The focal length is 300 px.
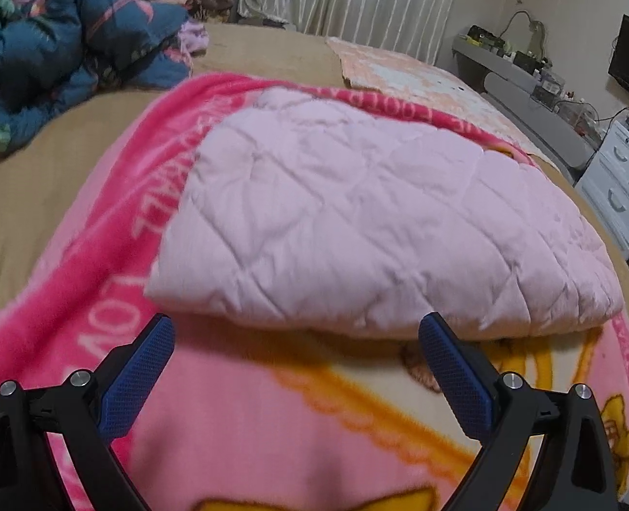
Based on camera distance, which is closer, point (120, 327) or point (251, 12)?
point (120, 327)

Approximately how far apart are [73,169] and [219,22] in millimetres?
2061

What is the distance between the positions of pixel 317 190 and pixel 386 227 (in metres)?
0.056

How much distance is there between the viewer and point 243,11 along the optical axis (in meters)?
1.779

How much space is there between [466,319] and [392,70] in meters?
1.093

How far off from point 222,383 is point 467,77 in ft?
10.378

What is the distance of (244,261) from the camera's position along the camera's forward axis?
18.0 centimetres

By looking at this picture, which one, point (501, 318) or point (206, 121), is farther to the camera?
point (206, 121)

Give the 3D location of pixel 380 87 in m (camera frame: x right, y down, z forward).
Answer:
(0.193, -0.465, 0.729)

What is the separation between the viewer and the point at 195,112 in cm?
43.0

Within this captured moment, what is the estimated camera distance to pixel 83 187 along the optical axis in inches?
11.53

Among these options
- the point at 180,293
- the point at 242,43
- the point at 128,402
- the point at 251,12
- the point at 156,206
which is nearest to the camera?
the point at 128,402

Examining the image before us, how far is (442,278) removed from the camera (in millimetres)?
199

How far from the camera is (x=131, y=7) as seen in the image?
1.234 ft

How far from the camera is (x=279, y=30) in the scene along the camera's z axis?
1.184m

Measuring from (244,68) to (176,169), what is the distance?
547mm

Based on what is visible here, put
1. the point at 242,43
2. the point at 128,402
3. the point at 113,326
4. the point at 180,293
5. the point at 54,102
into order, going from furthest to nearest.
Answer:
the point at 242,43
the point at 54,102
the point at 113,326
the point at 180,293
the point at 128,402

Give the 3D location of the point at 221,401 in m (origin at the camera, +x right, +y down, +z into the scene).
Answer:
(-0.063, 0.104, 0.185)

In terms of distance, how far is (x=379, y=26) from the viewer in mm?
2019

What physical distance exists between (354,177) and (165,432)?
0.234m

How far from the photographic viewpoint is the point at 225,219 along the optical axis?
0.188 meters

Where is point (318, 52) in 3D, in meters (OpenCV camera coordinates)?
(0.027, -0.775, 0.952)

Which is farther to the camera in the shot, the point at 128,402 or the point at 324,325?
the point at 324,325
